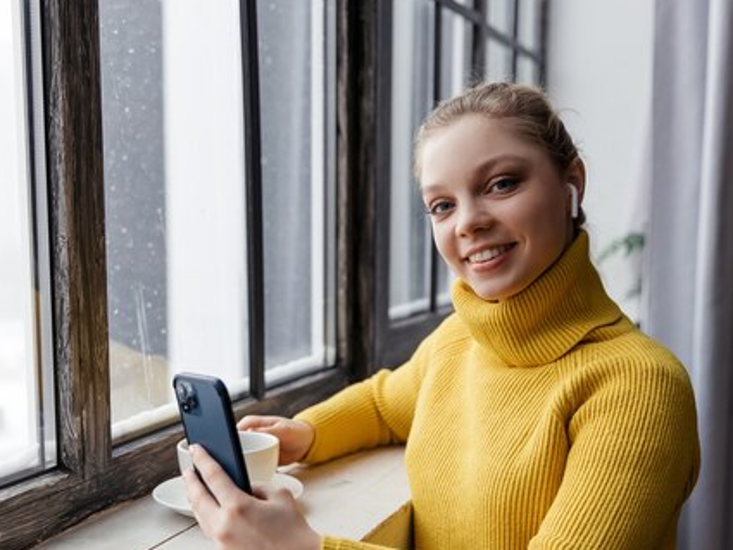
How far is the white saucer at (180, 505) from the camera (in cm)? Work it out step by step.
Opposite edges: (152, 498), (304, 491)
True span: about 16.6 cm
Span in the image = sqrt((304 - 152)^2 + (498 - 491)^2) = 152 px
Focal length: about 950 px
Distance from the camera = focal length * true span / span in the image = 950 * 16.6 / 152 = 103.8 cm
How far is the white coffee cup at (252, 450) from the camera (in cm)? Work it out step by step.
Opposite edges: (177, 458), (278, 458)
True span: about 10.8 cm
Span in the image = 278 - 177 = 101 px
Distance from the camera = focal length * true span / span in the image = 950 * 10.8 / 101 = 101.6 cm
